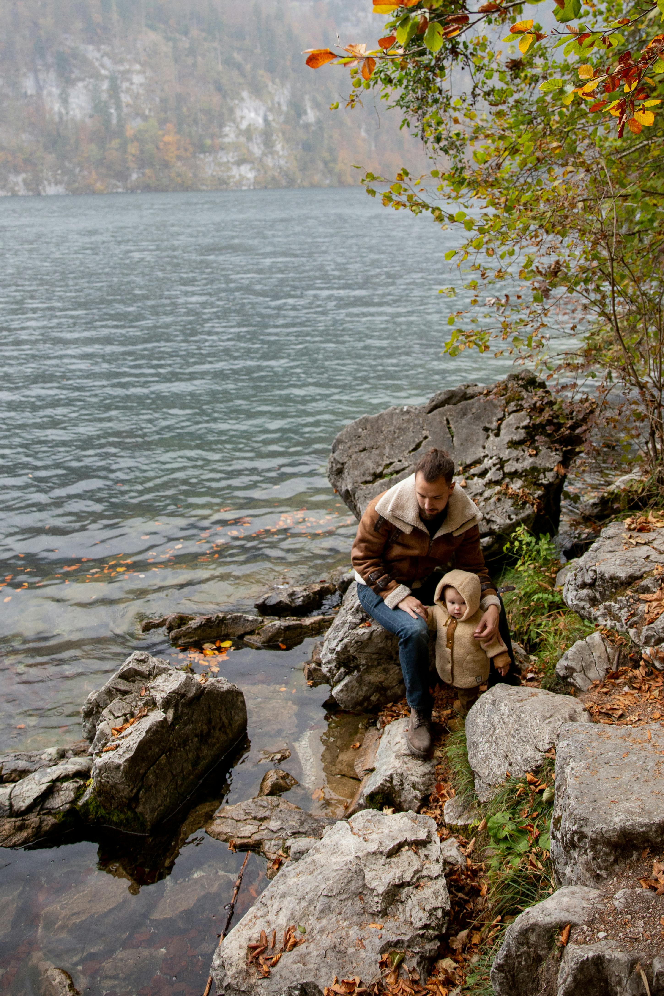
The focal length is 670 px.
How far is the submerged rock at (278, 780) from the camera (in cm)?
591.8
